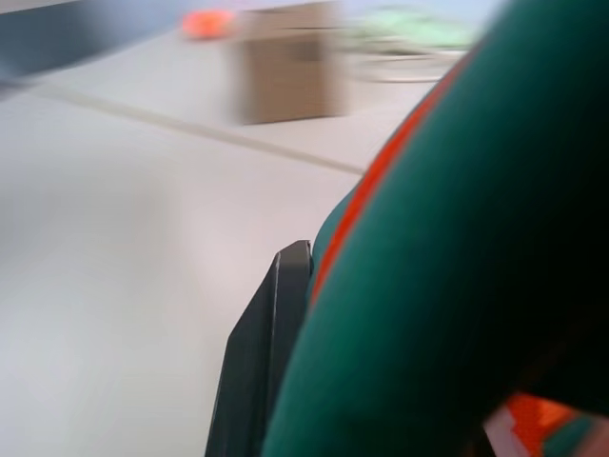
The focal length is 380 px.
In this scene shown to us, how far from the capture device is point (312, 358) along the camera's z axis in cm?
6.3

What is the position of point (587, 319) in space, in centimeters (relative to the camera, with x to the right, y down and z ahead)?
(3.9, 1.2, 5.0)

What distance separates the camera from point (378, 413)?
0.057 meters

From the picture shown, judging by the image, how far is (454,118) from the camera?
6.0cm

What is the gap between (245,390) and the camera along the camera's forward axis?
6.3cm

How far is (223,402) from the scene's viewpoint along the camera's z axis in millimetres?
62

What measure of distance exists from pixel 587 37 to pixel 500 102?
1.2 centimetres

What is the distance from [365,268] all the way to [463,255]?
0.051 feet

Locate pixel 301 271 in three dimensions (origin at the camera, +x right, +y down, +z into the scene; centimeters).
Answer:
(0.0, 0.9, 7.5)

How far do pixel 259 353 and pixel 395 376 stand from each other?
0.024 metres

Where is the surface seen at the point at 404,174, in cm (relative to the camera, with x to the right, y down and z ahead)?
(1.8, -0.9, 6.5)

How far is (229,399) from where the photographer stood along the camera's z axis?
62mm

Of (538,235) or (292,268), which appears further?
(292,268)

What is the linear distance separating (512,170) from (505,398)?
1.42 inches

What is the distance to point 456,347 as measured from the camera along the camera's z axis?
0.057 m

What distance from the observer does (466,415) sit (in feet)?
0.191

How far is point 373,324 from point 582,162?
0.122 ft

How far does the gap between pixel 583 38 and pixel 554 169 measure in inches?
0.68

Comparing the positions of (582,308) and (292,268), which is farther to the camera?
(292,268)

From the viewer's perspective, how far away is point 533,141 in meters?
0.053
